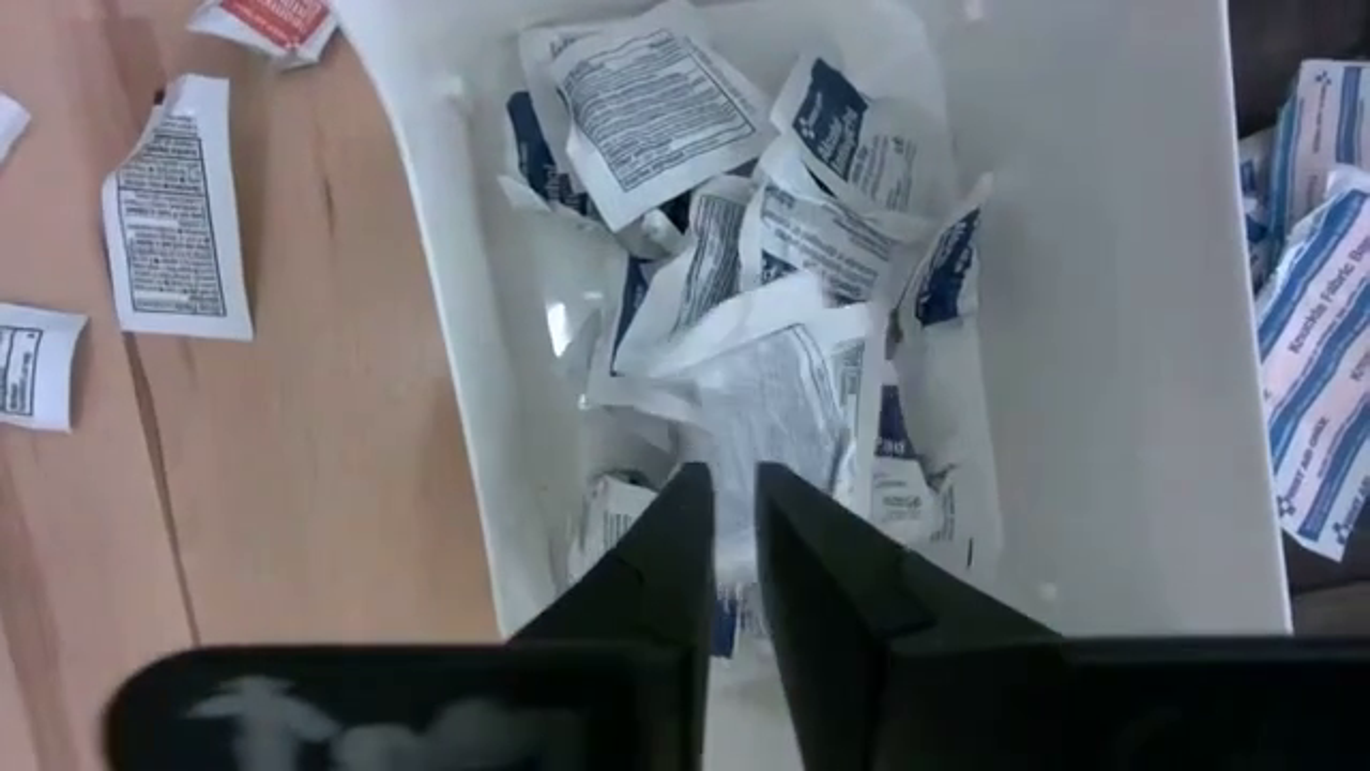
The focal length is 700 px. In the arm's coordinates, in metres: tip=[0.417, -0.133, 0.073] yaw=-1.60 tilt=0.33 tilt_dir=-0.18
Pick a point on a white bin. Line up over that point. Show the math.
White bin: pixel (1114, 322)
Spot straight below the gripper: (721, 471)
Offset right in the image ≈ 0.080 m
Offset up in the image ≈ 0.030 m
Image right, in the arm's axes = (cos(yaw), sin(yaw)) = (cos(-1.60), sin(-1.60)) = (-0.029, -1.000)
Image up, in the arm's axes = (-sin(yaw), cos(yaw)) = (1.000, -0.029)
Move = offset right × image right + offset up × image up = 0.080 × (-0.029, -1.000) + 0.030 × (1.000, -0.029) = (0.028, -0.081) m
New position = tip + move = (0.417, -0.133) + (0.028, -0.081) = (0.445, -0.214) m
Length of the move = √(0.028² + (-0.081)²) = 0.086 m
Lined up before moving (within 0.02 m)? 0.086 ≥ 0.02, so no
